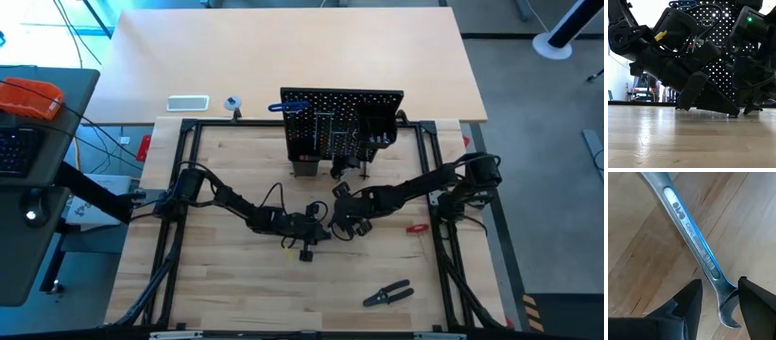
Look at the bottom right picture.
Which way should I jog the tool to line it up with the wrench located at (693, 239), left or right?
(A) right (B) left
(B) left
